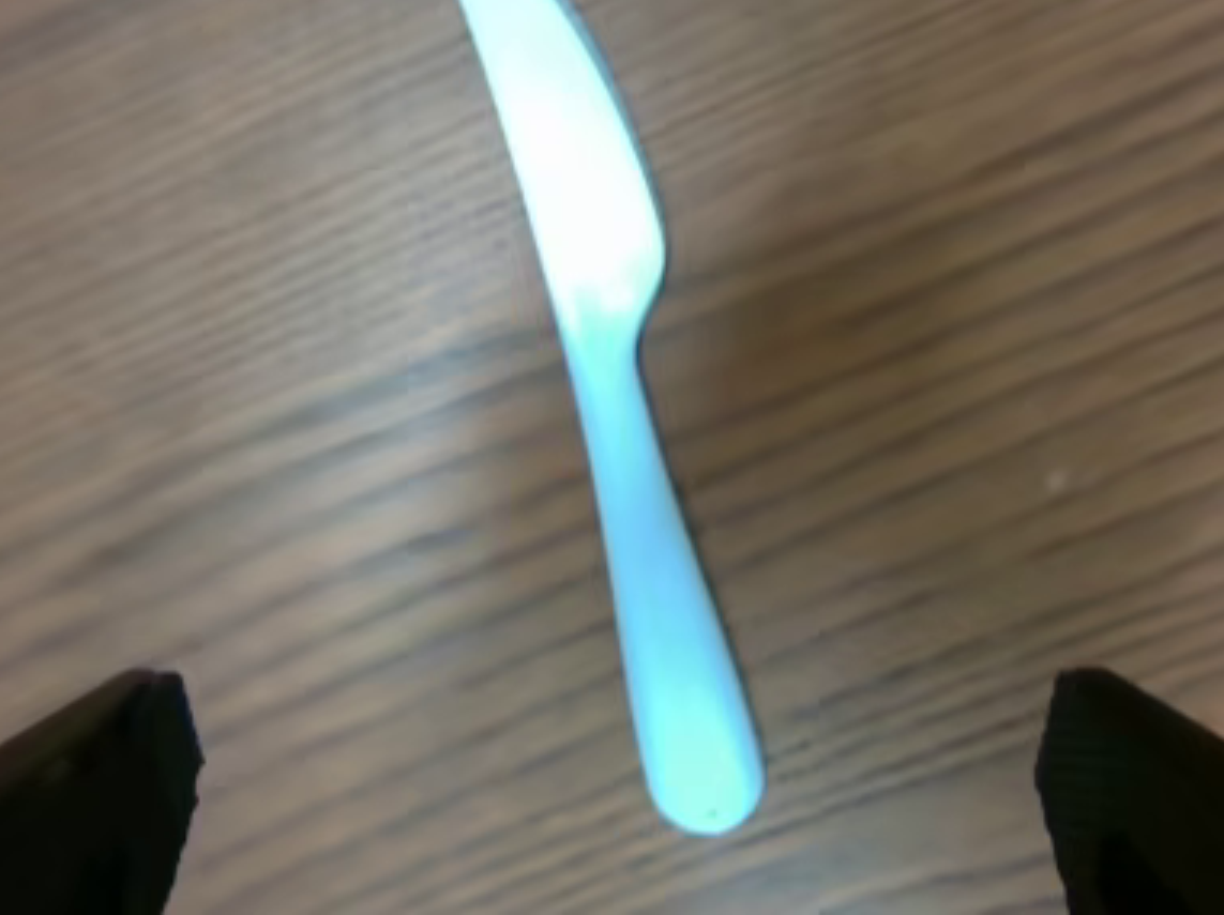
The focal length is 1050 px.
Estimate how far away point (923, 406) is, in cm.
19.2
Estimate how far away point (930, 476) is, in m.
0.19
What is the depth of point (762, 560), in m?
0.20
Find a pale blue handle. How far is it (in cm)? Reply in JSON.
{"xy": [695, 733], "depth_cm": 19.3}
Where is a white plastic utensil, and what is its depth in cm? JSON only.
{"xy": [595, 226], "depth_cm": 18.7}
